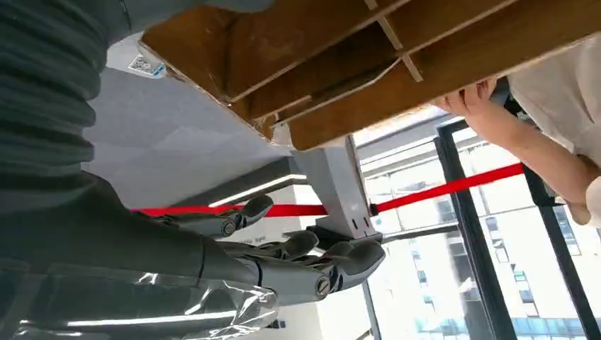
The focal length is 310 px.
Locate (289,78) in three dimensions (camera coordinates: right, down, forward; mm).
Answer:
(-7, -59, 193)

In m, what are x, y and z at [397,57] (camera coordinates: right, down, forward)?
(0.049, -0.058, 0.155)

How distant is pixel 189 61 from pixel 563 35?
191 millimetres

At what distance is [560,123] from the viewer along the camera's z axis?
68.7 centimetres

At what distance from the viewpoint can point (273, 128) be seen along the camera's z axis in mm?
224

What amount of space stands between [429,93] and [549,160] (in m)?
0.65

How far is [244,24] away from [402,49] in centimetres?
10.0

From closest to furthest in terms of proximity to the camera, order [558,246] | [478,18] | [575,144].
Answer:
[478,18] < [575,144] < [558,246]

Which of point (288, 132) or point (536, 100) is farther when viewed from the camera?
point (536, 100)

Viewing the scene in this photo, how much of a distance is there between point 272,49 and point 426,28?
0.267 ft

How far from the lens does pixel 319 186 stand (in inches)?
52.45

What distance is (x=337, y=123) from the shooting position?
20.7 cm

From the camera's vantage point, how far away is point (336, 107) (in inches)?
8.18

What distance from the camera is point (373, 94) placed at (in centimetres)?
19.3

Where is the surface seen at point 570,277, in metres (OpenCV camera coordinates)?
(2.181, 0.853, 2.462)

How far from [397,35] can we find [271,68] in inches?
2.73

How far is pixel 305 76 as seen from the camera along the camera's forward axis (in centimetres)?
18.6

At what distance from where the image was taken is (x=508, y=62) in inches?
5.99

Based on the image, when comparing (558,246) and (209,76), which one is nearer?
(209,76)

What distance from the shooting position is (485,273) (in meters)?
2.74

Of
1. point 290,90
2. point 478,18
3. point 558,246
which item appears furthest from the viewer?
point 558,246

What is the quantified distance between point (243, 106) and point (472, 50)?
0.14 m
